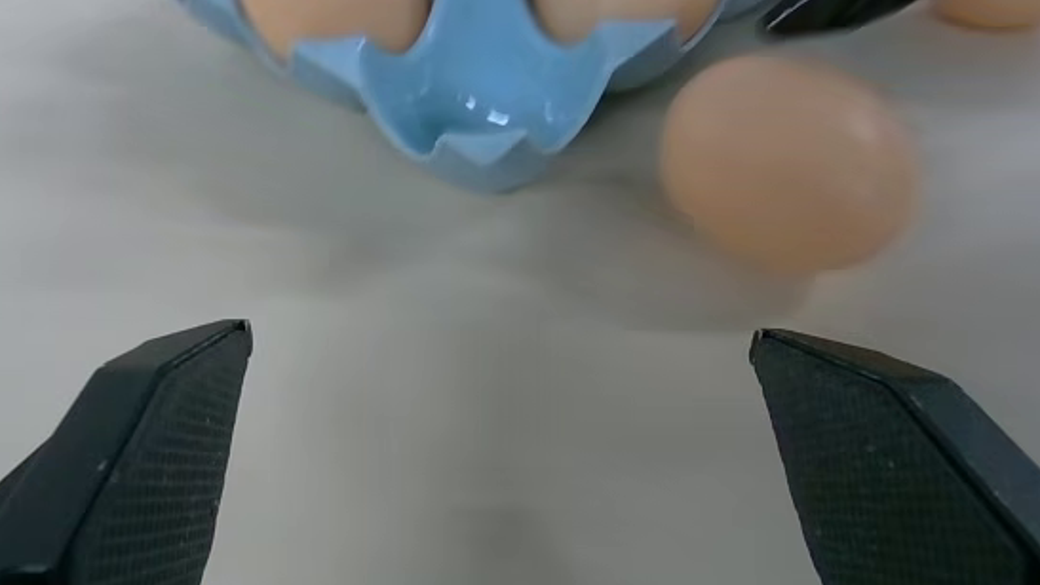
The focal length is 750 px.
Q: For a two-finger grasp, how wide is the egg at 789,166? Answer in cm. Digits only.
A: 4.4
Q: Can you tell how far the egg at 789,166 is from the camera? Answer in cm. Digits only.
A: 12.5
